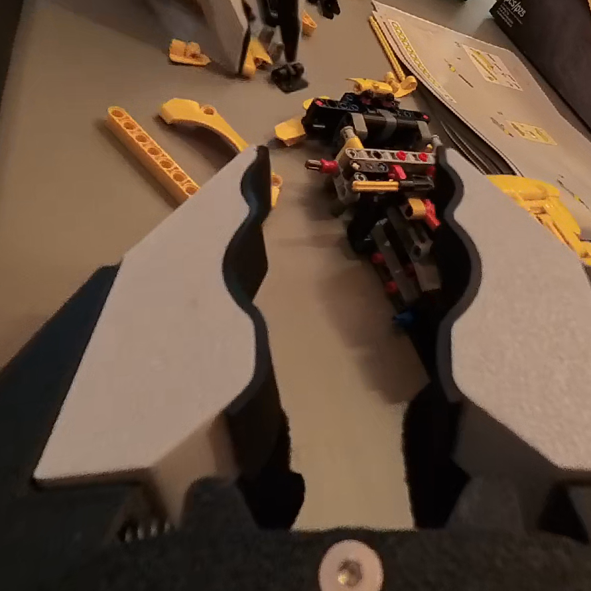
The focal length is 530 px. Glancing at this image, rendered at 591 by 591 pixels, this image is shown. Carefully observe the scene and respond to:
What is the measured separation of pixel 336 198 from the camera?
26.2 cm

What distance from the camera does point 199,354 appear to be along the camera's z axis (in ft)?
0.267

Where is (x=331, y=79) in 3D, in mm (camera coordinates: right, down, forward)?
(25, -145, 333)

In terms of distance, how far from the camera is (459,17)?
51.1cm

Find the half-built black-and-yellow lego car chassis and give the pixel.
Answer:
(385, 177)

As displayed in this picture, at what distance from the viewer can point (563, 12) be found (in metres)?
0.485

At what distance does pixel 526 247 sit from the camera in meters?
0.092

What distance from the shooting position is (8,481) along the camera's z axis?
70 mm

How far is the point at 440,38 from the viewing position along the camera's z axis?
44.5cm

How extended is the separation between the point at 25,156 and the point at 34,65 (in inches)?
2.17

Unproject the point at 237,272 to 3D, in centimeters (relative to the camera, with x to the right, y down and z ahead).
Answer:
(-1.0, -0.5, 9.8)

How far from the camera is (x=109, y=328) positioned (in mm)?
87
